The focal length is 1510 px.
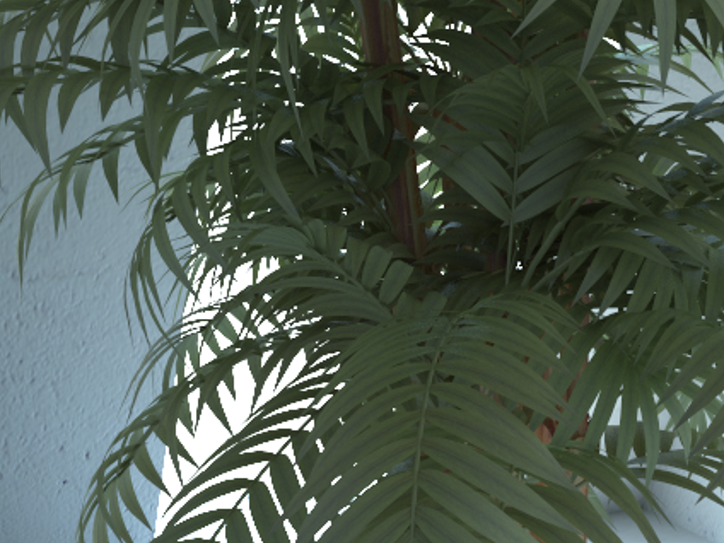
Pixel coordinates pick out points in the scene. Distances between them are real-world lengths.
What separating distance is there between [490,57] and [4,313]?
153 cm

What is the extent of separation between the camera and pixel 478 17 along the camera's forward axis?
1051 millimetres

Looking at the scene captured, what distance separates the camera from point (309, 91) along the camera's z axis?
3.57 feet

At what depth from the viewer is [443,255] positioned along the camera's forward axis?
1.10 meters

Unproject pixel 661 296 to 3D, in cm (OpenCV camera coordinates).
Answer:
(19, 2, 97)

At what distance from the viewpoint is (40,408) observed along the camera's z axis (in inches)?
102

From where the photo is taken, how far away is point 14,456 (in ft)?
8.68

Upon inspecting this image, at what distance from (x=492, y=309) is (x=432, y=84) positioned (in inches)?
6.2

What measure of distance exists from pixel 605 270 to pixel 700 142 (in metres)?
0.13

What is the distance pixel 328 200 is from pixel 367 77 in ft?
0.31

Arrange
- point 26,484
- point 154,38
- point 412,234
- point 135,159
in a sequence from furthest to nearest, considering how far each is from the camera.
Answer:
point 26,484
point 135,159
point 154,38
point 412,234

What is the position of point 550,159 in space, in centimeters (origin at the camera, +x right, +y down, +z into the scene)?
(13, -8, 102)

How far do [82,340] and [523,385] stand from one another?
5.91ft

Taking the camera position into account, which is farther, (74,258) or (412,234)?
(74,258)

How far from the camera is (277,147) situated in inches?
43.2

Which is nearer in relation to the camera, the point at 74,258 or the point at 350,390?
the point at 350,390

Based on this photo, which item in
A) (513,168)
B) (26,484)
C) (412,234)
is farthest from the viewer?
(26,484)

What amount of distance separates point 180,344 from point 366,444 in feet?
1.72

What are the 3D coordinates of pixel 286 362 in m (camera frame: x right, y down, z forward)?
(-0.06, 0.07, 1.16)

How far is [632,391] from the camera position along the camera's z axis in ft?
3.13

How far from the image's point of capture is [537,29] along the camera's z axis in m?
1.05

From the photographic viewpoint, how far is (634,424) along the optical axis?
3.10 feet

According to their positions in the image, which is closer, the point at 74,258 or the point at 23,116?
the point at 23,116
